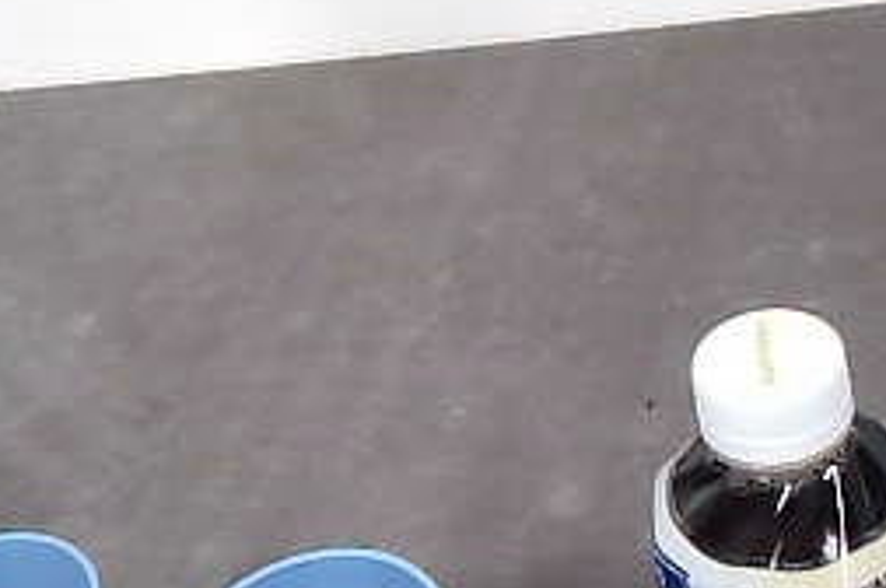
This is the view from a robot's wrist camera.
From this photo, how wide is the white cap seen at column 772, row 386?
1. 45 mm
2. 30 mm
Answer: 2. 30 mm
